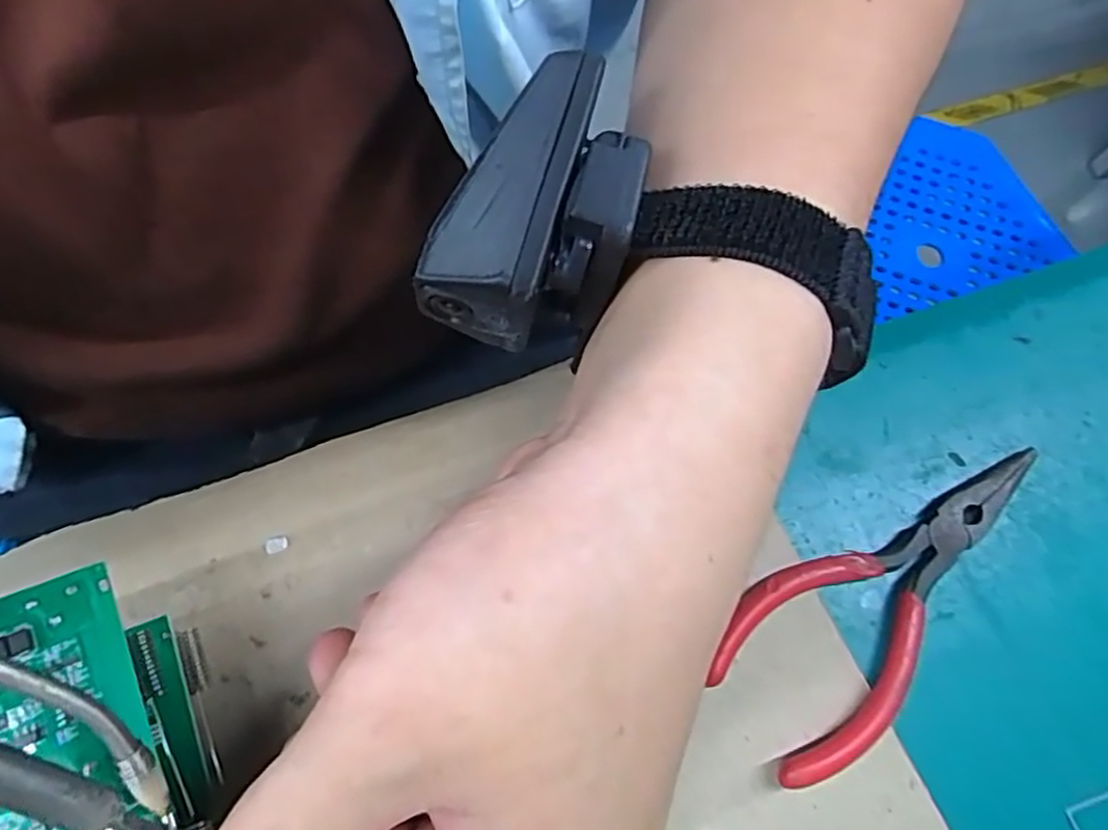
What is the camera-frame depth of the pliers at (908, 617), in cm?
21.1
